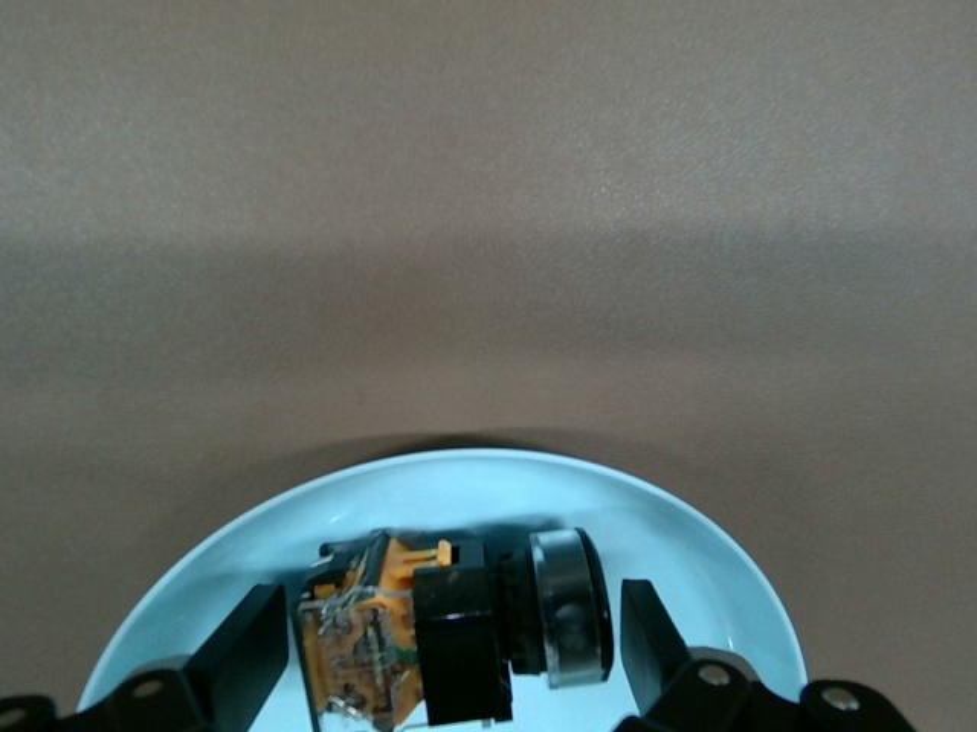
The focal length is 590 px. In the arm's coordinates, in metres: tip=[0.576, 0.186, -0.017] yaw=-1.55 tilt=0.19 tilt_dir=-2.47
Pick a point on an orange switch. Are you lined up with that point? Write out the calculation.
Orange switch: pixel (400, 641)
Where the gripper would land: (456, 596)
Offset right in the picture ≈ -0.014 m
Offset up in the picture ≈ 0.014 m (as if seen from straight overhead; perspective puts the point's pixel below the landing spot)
Picture right, in the arm's axes = (cos(yaw), sin(yaw)) = (cos(-1.55), sin(-1.55)) = (0.021, -1.000)
Picture up, in the arm's axes = (-sin(yaw), cos(yaw)) = (1.000, 0.021)
Move = offset right * picture right + offset up * picture up = -0.014 * (0.021, -1.000) + 0.014 * (1.000, 0.021) = (0.014, 0.014) m
Target = tip + move = (0.576, 0.186) + (0.014, 0.014) = (0.590, 0.200) m
Distance to move = sqrt(0.014^2 + 0.014^2) = 0.01980 m
Lined up (within 0.02 m)? 0.01980 < 0.02, so yes
